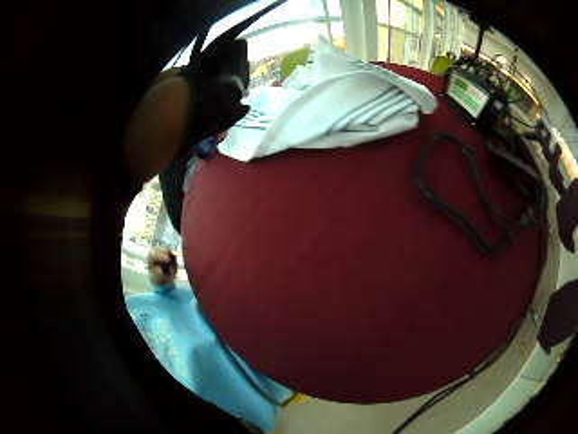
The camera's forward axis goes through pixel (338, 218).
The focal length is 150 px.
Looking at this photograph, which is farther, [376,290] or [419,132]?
[419,132]

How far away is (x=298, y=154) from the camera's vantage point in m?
0.18

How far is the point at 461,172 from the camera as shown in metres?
0.14

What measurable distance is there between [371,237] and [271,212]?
4.45 inches

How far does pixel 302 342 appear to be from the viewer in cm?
11.0

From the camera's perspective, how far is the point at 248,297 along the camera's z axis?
131 millimetres

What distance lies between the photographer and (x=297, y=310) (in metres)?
0.12

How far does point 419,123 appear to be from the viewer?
0.585 feet

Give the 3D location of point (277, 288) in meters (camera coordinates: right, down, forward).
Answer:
(-0.062, 0.070, 0.131)

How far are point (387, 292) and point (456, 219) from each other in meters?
0.10

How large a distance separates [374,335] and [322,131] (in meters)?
0.22

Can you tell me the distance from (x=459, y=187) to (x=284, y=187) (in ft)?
0.70

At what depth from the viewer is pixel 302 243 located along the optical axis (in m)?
0.14

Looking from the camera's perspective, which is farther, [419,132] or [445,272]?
[419,132]

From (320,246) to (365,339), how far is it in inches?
3.93

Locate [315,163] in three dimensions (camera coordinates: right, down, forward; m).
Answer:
(-0.029, -0.069, 0.175)

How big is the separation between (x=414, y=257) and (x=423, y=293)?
0.04 metres

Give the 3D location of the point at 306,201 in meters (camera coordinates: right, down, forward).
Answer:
(-0.035, -0.019, 0.158)

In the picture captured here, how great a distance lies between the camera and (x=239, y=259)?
14.7 cm

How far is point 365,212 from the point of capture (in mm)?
144

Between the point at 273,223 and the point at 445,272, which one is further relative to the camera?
the point at 273,223
